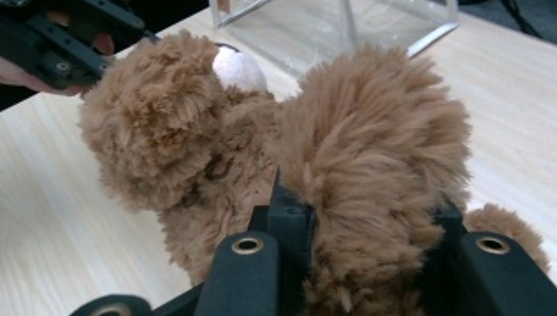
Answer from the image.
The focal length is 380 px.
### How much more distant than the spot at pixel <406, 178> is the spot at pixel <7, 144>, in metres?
Just about 0.343 meters.

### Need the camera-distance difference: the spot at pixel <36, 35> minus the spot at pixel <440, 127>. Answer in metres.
It's 0.131 meters farther away.

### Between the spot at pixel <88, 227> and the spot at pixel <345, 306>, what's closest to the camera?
The closer one is the spot at pixel <345, 306>.

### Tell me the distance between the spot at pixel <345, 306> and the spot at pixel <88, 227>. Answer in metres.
They're about 0.312 meters apart.

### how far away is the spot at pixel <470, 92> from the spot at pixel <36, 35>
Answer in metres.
About 0.359 meters, straight-line.

